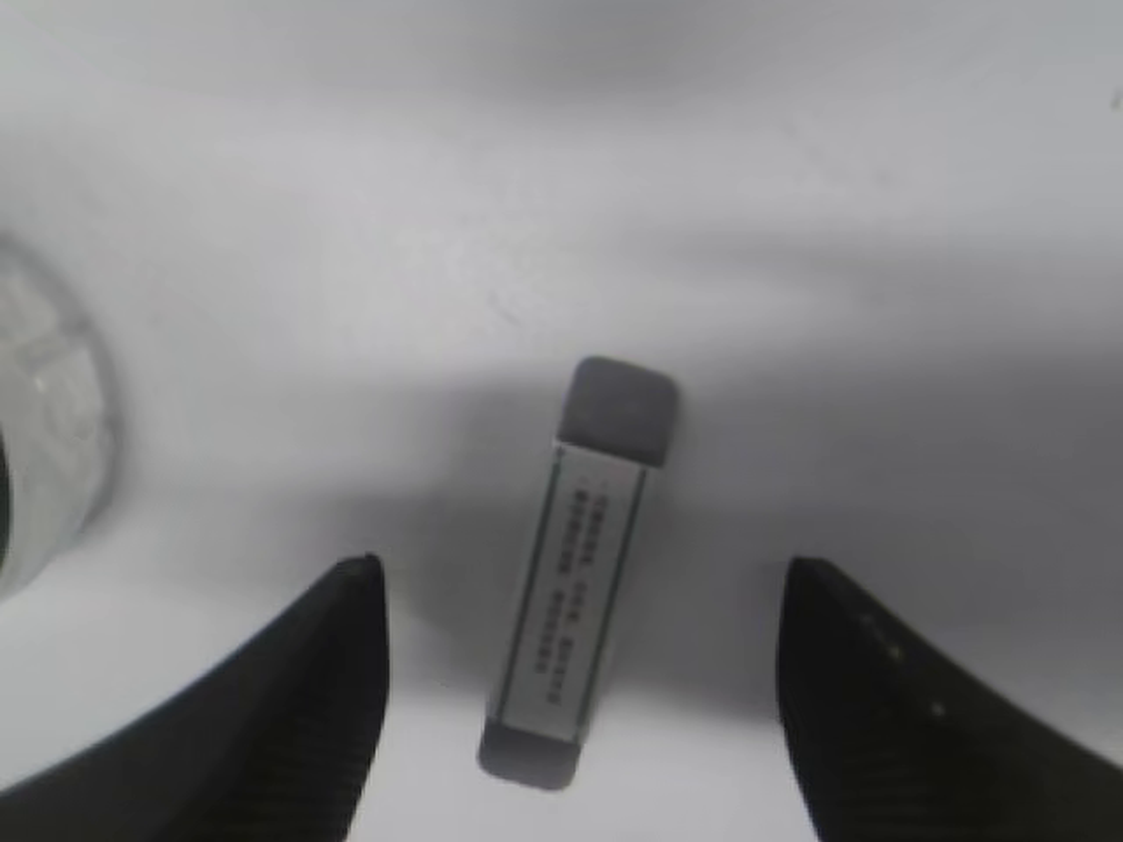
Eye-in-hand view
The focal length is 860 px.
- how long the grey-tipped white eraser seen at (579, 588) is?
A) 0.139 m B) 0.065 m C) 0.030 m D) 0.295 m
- B
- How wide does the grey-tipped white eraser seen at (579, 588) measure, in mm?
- 13 mm.
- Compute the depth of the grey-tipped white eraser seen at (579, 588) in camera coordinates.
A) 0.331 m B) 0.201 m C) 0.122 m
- C
